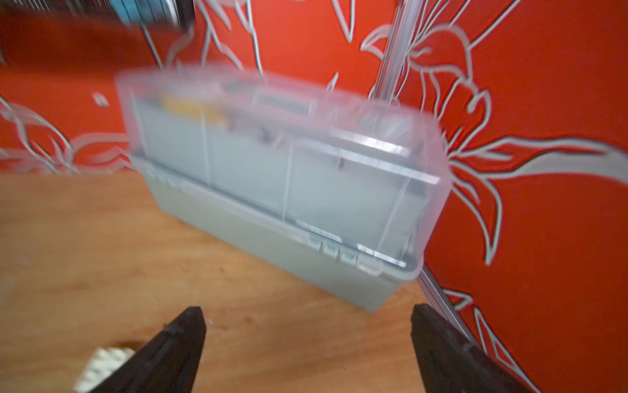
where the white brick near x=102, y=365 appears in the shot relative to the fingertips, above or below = below
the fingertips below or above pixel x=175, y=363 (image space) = above
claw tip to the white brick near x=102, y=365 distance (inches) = 9.8
